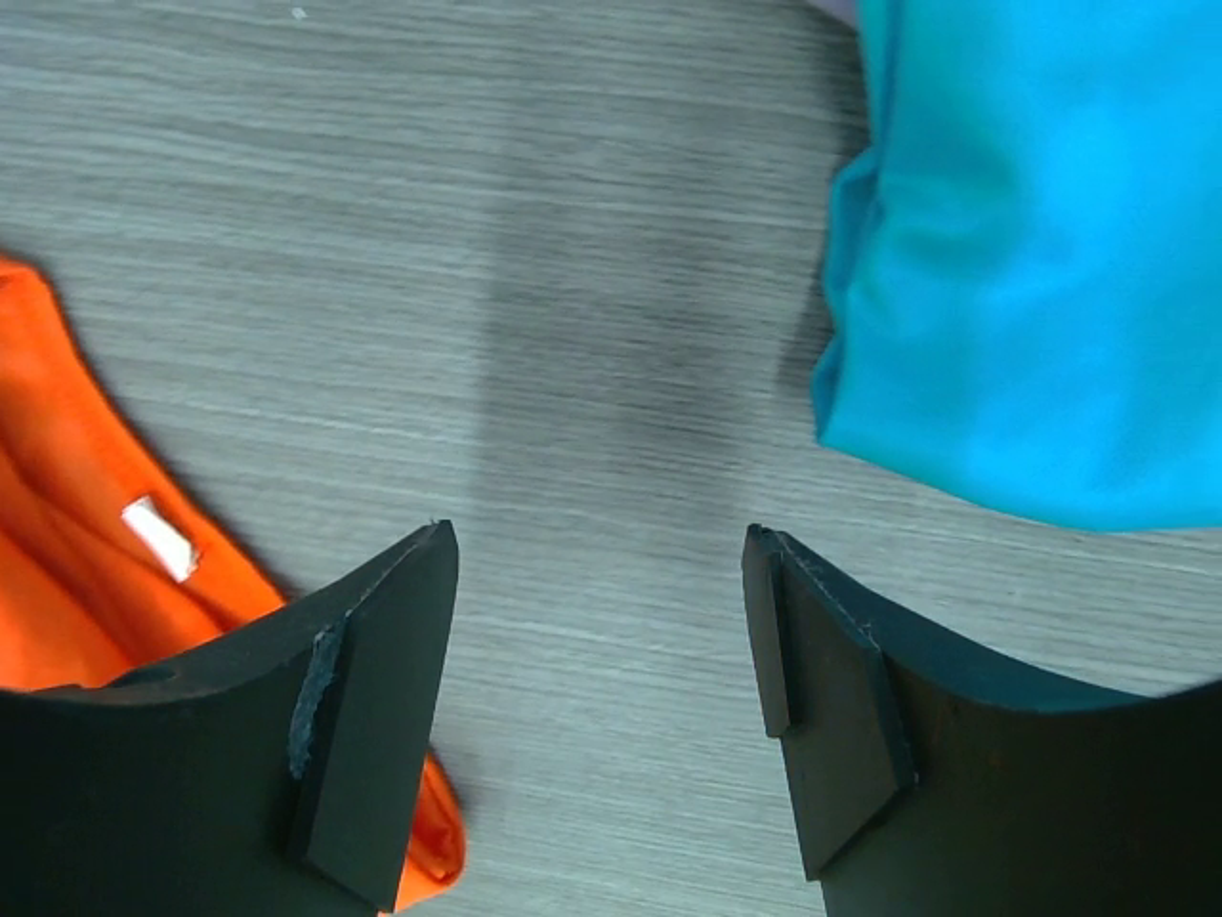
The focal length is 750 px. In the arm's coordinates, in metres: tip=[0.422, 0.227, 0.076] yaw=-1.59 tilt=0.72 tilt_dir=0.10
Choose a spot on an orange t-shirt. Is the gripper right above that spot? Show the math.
Orange t-shirt: pixel (121, 577)
Where the gripper would land: (626, 489)
Offset right in the image ~ -0.145 m
Offset up in the image ~ -0.028 m
Image right, in the arm's axes = (cos(yaw), sin(yaw)) = (cos(-1.59), sin(-1.59)) = (-0.019, -1.000)
Image up, in the arm's axes = (-sin(yaw), cos(yaw)) = (1.000, -0.019)
Move = offset right * image right + offset up * image up = -0.145 * (-0.019, -1.000) + (-0.028) * (1.000, -0.019) = (-0.025, 0.146) m
Goal = tip + move = (0.422, 0.227) + (-0.025, 0.146) = (0.397, 0.373) m
Length of the move = sqrt((-0.025)**2 + 0.146**2) = 0.148 m
Lined up (within 0.02 m)? 0.148 >= 0.02, so no
